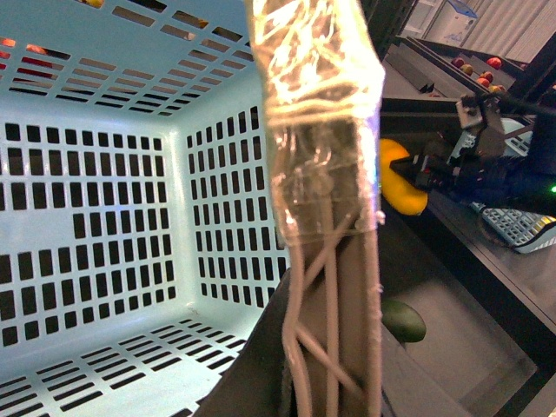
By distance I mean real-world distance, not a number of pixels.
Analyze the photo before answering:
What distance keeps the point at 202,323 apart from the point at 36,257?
0.146 metres

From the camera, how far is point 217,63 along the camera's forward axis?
24.9 cm

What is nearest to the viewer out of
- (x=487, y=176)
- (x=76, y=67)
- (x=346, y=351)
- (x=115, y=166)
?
(x=346, y=351)

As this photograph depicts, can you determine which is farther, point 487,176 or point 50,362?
point 487,176

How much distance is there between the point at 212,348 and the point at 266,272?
2.86 inches

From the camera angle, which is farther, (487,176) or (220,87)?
(487,176)

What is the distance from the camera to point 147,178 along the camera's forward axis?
0.334 meters

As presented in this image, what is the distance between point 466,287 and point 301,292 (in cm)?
81.6

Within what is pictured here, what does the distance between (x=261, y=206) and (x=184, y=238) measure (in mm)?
109

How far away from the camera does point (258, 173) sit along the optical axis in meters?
0.283

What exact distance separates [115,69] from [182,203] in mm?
146

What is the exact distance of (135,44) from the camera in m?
0.210

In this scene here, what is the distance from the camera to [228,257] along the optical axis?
1.036ft

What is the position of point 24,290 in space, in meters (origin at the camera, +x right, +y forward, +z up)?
(-0.195, 0.265, -0.060)

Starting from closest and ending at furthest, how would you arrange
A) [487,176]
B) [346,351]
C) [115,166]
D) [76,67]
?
[346,351], [76,67], [115,166], [487,176]

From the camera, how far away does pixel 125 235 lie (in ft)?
1.039

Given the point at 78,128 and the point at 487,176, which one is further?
the point at 487,176

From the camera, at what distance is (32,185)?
0.269m

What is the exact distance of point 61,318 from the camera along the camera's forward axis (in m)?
0.279

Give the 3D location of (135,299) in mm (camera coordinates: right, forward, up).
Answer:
(-131, 319, -79)

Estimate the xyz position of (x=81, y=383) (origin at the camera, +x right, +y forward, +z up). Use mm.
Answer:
(-134, 234, -116)

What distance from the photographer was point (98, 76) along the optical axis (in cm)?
24.1

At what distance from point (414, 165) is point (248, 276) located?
1.122ft
